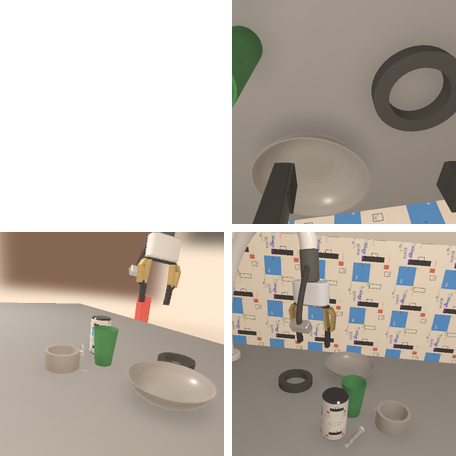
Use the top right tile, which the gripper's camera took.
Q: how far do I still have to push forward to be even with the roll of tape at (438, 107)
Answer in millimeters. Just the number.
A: 168
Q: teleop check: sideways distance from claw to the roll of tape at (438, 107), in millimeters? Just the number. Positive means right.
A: 128
